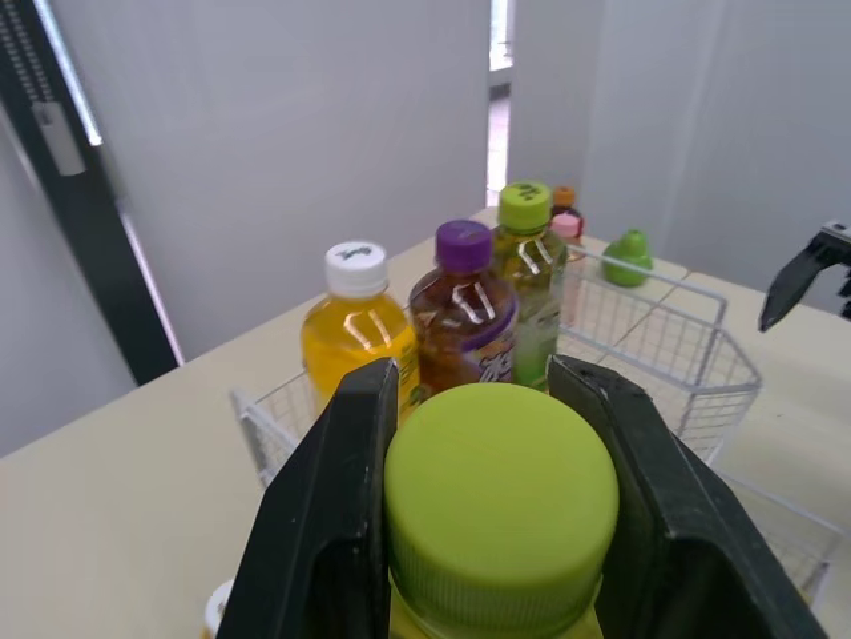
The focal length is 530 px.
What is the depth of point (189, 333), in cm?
82.1
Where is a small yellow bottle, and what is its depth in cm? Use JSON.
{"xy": [355, 326], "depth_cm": 25.6}
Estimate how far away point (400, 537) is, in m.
0.064
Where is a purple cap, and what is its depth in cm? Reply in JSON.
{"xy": [466, 242], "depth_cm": 26.8}
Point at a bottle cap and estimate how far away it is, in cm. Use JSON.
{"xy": [355, 265], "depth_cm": 24.5}
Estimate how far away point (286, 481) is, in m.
0.065
